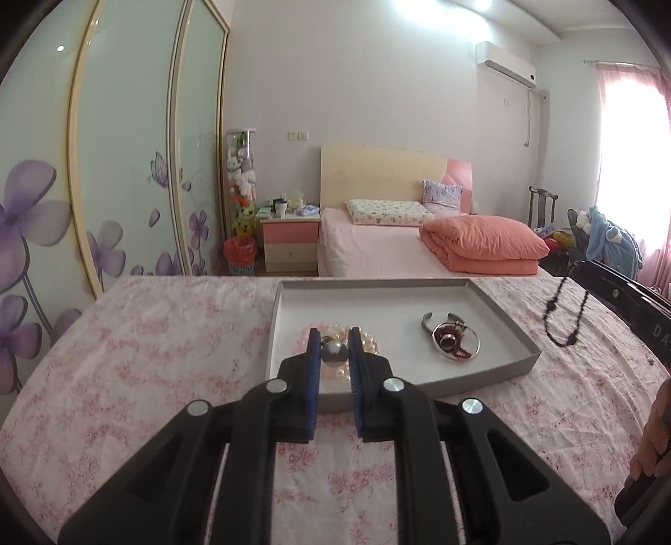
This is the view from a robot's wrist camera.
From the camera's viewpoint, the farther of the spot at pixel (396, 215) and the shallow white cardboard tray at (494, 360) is the spot at pixel (396, 215).
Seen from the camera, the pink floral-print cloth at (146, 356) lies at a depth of 0.25 m.
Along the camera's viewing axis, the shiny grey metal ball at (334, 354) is 0.12 m out.
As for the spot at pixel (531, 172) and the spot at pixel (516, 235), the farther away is the spot at pixel (531, 172).
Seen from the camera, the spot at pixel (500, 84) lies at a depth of 1.79 m.
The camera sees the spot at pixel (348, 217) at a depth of 1.95 m.
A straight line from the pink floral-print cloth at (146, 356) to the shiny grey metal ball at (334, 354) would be 0.28 m long.
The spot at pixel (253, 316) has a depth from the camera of 0.35 m.
